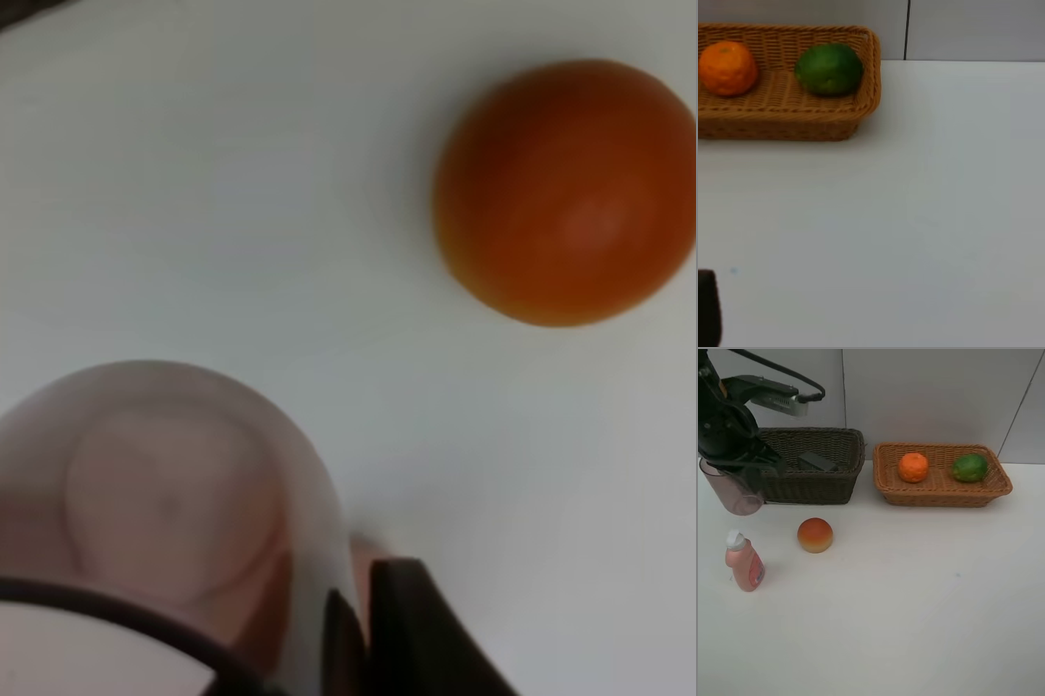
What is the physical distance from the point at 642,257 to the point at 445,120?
81mm

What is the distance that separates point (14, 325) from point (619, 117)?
189 millimetres

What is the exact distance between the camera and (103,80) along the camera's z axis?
0.28 metres

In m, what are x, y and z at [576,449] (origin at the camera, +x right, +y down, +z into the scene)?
(0.069, 0.031, 0.292)

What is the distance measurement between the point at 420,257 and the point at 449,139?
35mm

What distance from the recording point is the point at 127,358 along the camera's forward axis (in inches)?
11.74

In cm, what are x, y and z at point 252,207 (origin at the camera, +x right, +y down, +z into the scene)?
(-2.9, -4.3, 28.6)

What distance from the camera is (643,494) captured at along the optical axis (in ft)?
0.96

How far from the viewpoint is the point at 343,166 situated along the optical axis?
0.28 metres

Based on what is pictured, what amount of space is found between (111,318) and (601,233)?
0.500 feet

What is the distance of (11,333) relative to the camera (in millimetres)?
298

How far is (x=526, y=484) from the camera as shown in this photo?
11.62 inches

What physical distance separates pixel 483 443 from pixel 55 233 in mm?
147

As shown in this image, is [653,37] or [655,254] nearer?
[655,254]

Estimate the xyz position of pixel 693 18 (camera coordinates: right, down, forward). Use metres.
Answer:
(0.095, -0.090, 0.267)

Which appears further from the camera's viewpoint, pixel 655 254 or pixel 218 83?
pixel 218 83

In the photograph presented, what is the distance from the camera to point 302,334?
11.50 inches

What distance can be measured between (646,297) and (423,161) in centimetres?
8.0

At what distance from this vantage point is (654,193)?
0.22 metres

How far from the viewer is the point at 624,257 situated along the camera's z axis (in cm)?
22.4
